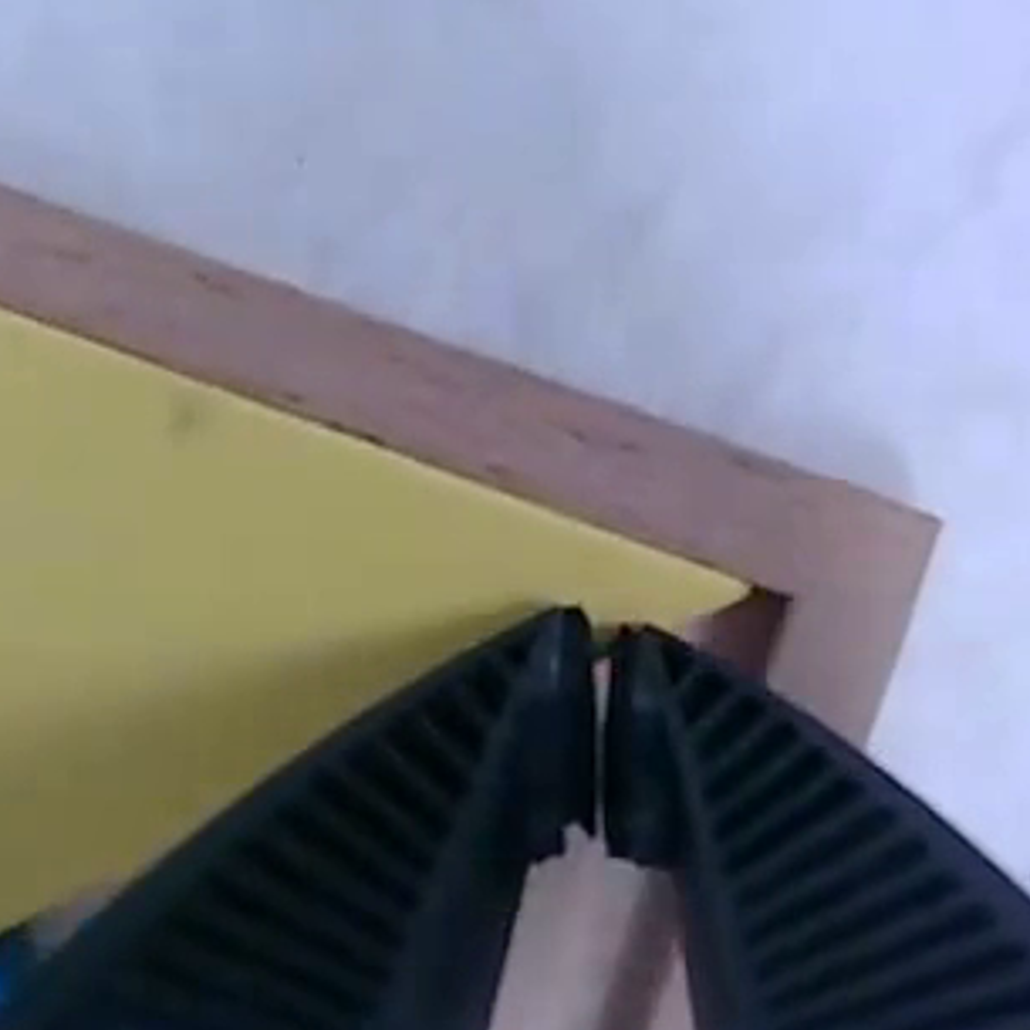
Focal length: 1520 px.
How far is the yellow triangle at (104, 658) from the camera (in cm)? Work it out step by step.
Physical size ≈ 4.7 cm
Opposite edges: (5, 928), (205, 386)
Size in pixels = √((205 - 5)² + (928 - 386)²) = 578 px
Distance from the camera = focal length × physical size / size in pixels = 1520 × 4.7 / 578 = 12.4 cm
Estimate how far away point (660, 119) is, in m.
0.13
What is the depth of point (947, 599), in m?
0.13
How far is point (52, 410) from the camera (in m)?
0.13
